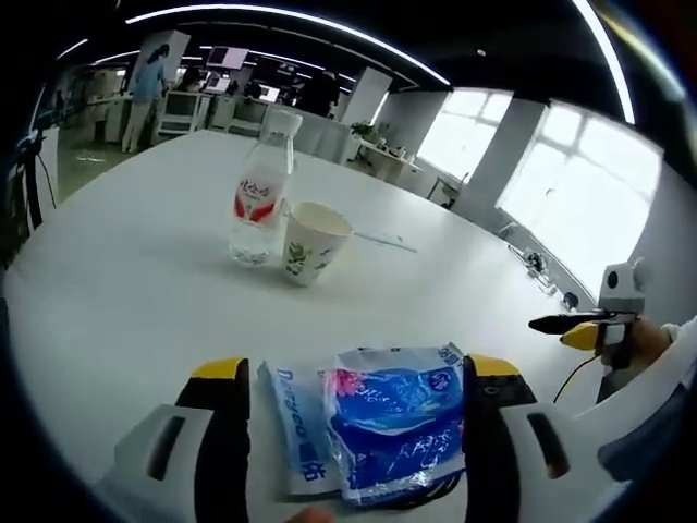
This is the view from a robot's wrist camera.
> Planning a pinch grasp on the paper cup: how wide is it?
about 6 cm
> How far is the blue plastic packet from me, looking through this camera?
about 11 cm
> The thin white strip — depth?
about 47 cm
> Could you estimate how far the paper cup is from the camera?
about 23 cm
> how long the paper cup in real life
about 9 cm
